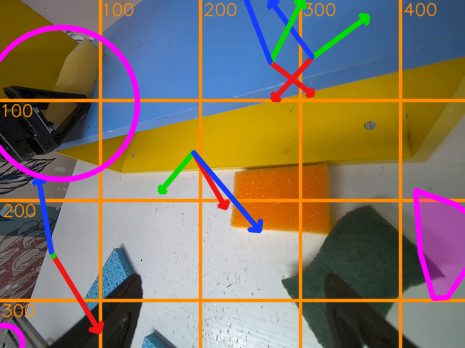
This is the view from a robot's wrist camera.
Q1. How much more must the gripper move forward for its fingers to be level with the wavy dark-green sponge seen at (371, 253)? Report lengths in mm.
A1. 60

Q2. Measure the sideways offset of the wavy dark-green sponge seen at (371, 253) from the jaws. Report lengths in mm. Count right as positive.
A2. 118

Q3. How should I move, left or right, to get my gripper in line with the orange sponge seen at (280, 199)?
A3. right

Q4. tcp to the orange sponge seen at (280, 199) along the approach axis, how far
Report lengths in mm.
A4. 127

